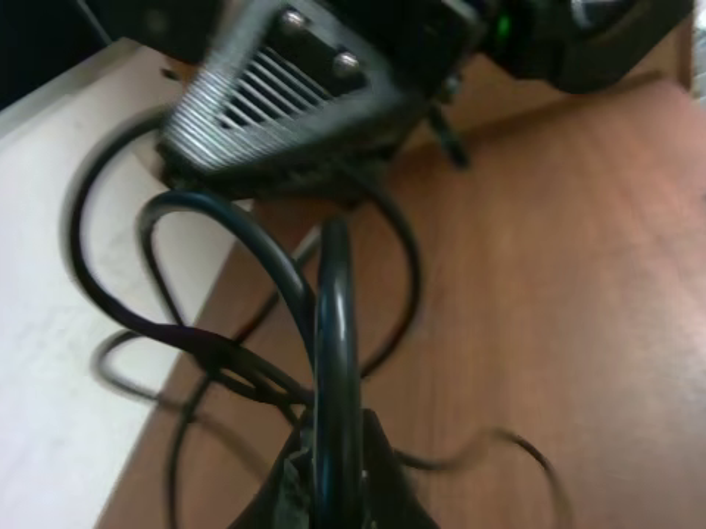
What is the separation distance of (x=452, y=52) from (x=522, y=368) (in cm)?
40.1

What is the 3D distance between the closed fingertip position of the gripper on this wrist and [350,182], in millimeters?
93

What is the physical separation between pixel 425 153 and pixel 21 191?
649 millimetres

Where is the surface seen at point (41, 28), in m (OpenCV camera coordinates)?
(-0.482, -0.366, 0.727)

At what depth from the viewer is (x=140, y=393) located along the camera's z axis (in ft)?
2.151

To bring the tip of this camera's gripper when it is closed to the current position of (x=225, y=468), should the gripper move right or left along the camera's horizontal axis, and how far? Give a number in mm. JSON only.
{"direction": "left", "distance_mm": 142}

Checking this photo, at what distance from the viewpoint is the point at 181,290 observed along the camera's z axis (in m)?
0.784

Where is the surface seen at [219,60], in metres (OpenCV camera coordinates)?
(-0.037, -0.057, 0.132)

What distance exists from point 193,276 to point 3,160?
0.330 metres

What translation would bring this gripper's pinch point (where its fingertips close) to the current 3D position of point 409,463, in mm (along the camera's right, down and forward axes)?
(55, 155, 356)

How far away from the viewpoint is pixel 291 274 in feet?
0.327

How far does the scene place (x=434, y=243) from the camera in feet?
2.268

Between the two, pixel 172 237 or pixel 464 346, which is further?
pixel 172 237

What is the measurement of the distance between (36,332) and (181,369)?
21.4 cm

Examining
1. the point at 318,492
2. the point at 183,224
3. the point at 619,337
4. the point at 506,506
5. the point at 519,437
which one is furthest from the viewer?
the point at 183,224

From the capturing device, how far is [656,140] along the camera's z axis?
659 millimetres

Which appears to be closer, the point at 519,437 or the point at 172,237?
the point at 519,437

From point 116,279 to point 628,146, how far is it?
0.746 m

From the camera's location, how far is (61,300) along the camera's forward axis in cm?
58.1

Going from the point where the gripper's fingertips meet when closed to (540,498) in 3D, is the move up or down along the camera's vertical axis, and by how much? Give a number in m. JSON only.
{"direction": "down", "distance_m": 0.155}

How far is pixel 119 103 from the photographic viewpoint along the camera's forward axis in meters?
0.759

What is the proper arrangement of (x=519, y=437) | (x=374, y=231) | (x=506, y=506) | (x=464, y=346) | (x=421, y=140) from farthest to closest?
1. (x=421, y=140)
2. (x=374, y=231)
3. (x=464, y=346)
4. (x=519, y=437)
5. (x=506, y=506)

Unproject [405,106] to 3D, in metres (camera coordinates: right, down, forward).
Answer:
(0.016, -0.049, 0.147)

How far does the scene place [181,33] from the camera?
18.7cm

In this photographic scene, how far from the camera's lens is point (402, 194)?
830mm

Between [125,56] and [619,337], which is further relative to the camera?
[125,56]

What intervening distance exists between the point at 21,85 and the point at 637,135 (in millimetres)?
881
